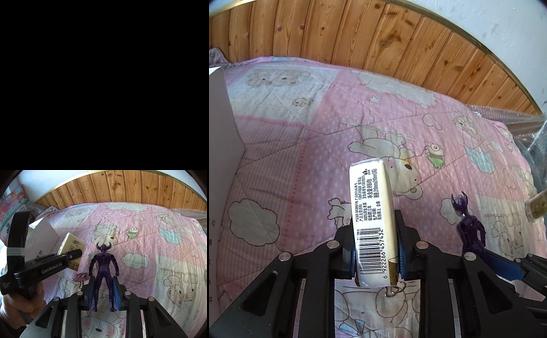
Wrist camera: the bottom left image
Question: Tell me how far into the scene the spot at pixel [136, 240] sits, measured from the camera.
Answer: 22 centimeters

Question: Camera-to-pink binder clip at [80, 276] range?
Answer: 19 centimeters

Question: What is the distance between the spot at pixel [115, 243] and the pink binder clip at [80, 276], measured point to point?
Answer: 13 centimeters

